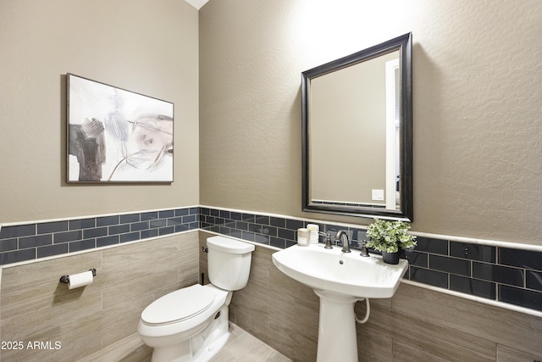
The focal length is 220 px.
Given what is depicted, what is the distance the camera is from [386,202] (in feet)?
3.73

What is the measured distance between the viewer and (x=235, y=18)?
1853 millimetres

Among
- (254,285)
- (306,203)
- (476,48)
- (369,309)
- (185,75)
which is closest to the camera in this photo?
(476,48)

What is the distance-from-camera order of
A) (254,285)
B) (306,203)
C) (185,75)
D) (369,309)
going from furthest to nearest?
(185,75)
(254,285)
(306,203)
(369,309)

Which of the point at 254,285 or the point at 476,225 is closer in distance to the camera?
the point at 476,225

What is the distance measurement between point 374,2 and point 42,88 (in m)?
2.01

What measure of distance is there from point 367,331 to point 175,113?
7.12 feet

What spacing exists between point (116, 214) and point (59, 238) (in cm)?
33

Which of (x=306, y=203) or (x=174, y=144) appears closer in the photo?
(x=306, y=203)

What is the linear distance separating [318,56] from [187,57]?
4.48 ft

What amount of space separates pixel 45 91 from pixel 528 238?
8.41 feet

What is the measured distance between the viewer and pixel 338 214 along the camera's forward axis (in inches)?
51.0

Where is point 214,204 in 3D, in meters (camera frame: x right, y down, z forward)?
(-0.52, 0.22, 2.03)

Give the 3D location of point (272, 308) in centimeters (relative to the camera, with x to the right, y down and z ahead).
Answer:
(1, 93, 160)

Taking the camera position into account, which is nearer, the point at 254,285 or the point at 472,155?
the point at 472,155

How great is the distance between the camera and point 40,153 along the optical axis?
1.34 meters

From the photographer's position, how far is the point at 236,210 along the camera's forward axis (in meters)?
1.83

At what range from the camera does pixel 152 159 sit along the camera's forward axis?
1826mm

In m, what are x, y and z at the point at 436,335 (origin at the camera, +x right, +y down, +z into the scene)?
(0.75, 0.70, 0.99)

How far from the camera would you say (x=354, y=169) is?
127 cm

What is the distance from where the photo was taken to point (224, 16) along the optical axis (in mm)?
1929

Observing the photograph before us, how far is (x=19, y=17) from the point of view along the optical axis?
1.27 meters

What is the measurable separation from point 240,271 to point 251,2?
211 centimetres
